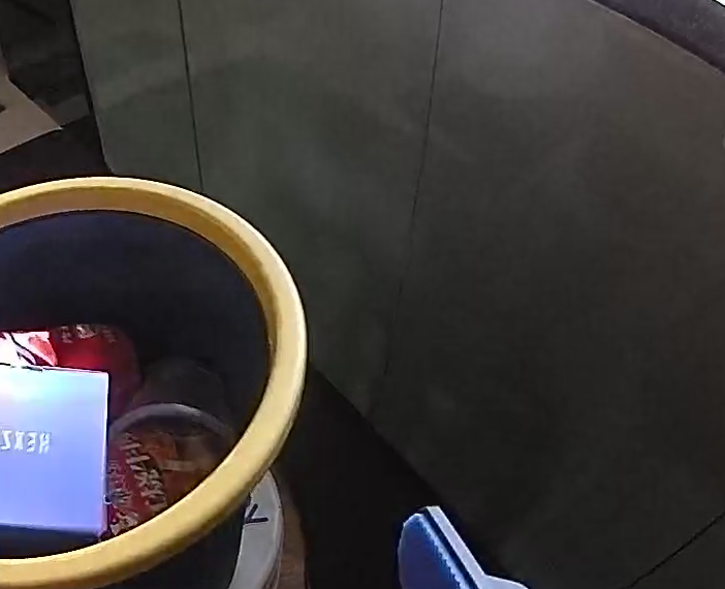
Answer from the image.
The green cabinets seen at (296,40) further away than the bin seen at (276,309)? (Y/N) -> Y
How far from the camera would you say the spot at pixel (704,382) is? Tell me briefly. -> 17.5 inches or so.
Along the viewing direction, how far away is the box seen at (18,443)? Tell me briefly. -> About 9.2 inches.
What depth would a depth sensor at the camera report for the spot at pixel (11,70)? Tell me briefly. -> The spot at pixel (11,70) sits about 58.4 inches away.
